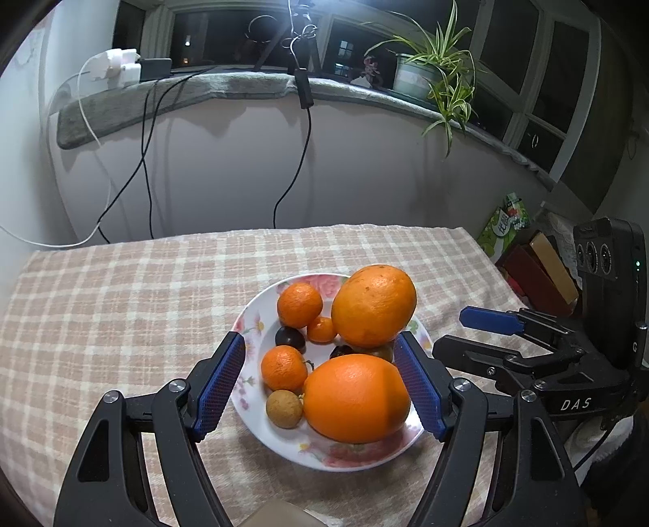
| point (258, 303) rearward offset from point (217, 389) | 12.8cm. |
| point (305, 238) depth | 33.1cm. |
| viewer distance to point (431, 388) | 7.4cm. |
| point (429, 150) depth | 47.1cm. |
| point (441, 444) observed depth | 16.6cm. |
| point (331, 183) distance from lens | 47.8cm. |
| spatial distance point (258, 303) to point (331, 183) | 34.5cm. |
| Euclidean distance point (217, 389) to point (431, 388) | 7.7cm. |
